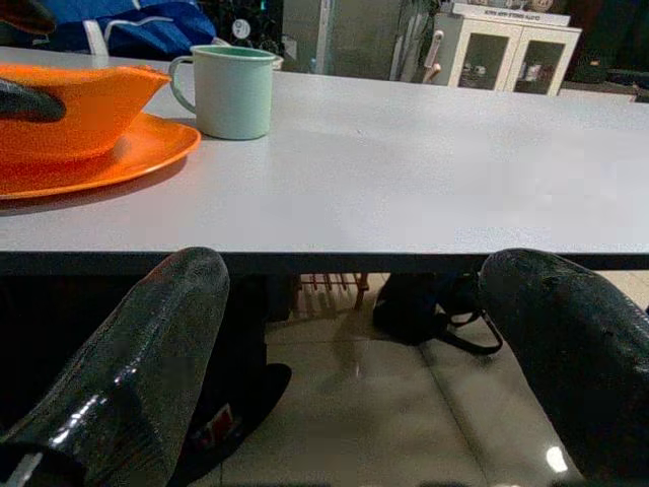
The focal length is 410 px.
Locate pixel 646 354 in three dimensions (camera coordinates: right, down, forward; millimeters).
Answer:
(47, 17, 60)

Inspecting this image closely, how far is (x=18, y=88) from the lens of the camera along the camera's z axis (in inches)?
8.83

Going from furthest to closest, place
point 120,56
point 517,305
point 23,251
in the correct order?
point 120,56, point 23,251, point 517,305

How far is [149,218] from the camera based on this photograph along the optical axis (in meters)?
0.264

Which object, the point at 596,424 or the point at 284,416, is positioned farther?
the point at 284,416

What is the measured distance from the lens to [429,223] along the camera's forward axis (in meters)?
0.302

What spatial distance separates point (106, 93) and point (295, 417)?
2.817 feet

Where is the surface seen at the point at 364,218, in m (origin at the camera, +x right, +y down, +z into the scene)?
(0.030, -0.015, 0.297)

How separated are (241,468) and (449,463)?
17.75 inches

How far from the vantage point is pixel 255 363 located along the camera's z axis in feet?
2.905

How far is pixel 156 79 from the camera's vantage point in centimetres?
30.1

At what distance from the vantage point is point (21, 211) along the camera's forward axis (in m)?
0.254

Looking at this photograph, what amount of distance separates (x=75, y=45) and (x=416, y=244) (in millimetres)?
818

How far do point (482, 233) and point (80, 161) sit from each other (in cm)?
30.2

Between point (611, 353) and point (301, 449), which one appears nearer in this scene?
point (611, 353)

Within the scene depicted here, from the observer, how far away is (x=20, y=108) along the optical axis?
0.746 ft

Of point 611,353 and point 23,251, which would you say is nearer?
point 611,353

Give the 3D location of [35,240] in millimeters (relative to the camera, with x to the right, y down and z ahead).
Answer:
(-162, 1, 231)

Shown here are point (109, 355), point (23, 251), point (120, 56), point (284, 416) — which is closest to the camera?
point (109, 355)

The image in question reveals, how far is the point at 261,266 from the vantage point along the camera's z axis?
247 mm

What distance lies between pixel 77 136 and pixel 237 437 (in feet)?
2.248

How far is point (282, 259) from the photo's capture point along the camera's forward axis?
248 mm

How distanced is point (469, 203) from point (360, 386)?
0.822 m
